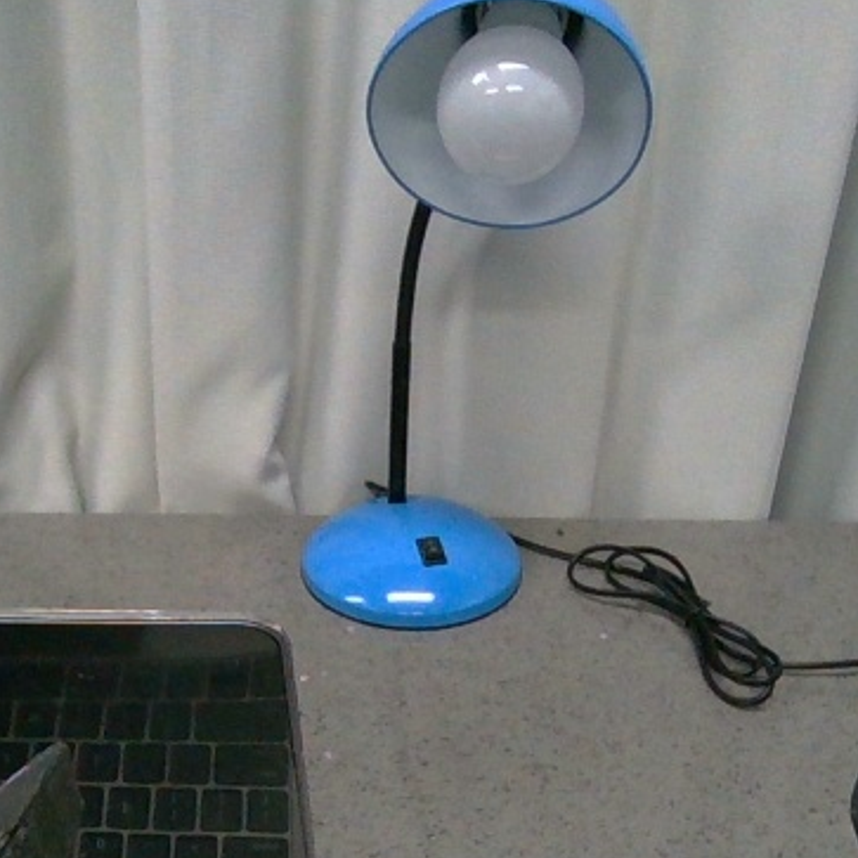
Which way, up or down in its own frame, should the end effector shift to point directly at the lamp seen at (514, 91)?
The gripper should go up.
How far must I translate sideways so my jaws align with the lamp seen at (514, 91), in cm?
For the lamp seen at (514, 91): 4.7 cm right.
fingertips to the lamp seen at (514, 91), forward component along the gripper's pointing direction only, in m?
0.330 m more.
